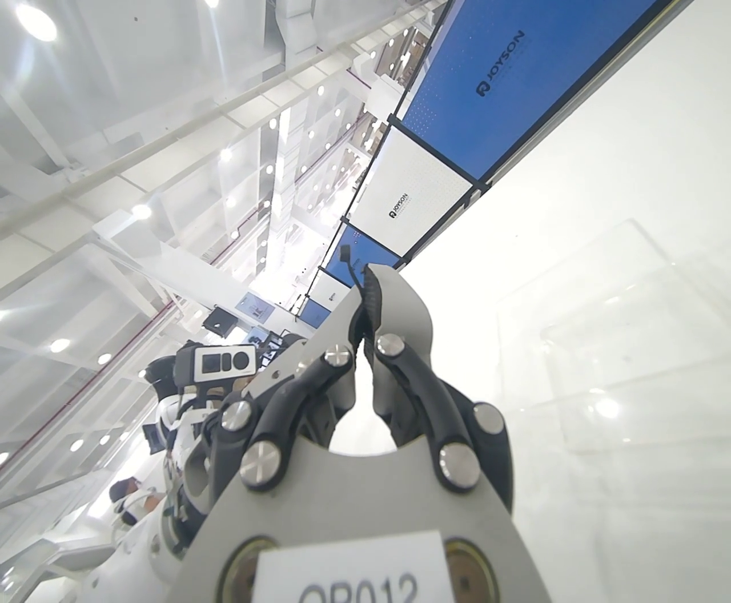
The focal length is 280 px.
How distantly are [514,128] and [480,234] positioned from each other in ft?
6.847

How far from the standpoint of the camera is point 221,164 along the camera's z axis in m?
5.853

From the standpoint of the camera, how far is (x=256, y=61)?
5.528 metres

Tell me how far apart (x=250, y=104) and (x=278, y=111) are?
599 mm

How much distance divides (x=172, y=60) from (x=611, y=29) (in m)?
6.077

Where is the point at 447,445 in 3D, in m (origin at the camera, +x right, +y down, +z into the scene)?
(0.019, 0.040, 0.064)

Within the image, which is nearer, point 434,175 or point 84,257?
point 434,175

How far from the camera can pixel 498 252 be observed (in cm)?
34.2

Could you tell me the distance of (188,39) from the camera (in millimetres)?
4325

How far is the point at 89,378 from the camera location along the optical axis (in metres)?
5.905

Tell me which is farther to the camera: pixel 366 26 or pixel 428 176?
pixel 366 26

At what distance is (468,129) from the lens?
203.5 cm

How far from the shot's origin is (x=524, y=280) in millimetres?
265

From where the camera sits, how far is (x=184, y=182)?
17.805 ft

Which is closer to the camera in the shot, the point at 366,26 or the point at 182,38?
the point at 182,38

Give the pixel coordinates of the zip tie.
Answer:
[350, 266]

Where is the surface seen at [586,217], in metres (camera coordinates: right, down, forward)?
(0.198, -0.064, 0.237)

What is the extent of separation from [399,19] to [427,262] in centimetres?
1001.7
